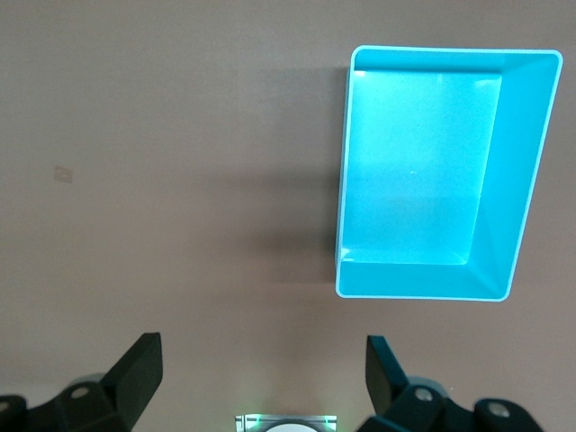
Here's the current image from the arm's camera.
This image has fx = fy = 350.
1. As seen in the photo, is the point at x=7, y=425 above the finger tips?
no
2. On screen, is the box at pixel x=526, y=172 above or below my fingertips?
above
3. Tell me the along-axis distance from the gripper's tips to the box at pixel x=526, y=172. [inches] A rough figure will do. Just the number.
11
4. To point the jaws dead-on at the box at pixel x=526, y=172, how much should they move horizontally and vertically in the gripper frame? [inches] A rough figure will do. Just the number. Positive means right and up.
12, 3
